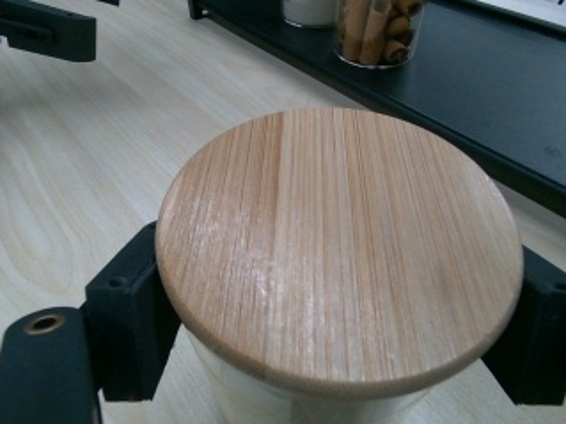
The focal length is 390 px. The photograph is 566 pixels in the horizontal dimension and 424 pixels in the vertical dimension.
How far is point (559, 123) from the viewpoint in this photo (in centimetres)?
24.7

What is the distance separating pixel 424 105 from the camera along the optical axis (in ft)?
0.854

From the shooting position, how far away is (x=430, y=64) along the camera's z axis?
0.298 meters

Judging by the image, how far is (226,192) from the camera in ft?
0.263

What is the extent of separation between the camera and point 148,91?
29.7 centimetres

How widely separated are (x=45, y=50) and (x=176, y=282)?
0.196m

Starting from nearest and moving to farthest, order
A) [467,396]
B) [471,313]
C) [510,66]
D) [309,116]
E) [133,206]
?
[471,313] < [309,116] < [467,396] < [133,206] < [510,66]

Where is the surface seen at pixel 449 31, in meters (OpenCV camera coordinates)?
(0.146, -0.158, 0.337)

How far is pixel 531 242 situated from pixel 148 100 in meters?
0.263

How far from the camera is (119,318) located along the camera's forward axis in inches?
2.63

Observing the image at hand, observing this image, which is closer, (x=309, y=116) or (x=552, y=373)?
(x=552, y=373)

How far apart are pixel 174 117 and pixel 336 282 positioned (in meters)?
0.236

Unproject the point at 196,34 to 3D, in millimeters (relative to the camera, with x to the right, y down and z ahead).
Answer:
(-82, -167, 362)

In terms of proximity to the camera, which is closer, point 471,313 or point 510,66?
point 471,313

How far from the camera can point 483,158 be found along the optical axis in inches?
8.66

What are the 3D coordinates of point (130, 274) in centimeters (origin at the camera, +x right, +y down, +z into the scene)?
(-2.8, 1.2, 7.1)

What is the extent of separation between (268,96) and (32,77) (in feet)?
0.647

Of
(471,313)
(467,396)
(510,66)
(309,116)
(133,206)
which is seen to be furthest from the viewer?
(510,66)

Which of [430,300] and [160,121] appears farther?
[160,121]

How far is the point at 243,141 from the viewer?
92 mm

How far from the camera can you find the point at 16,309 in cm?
17.0

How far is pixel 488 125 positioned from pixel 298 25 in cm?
18.7
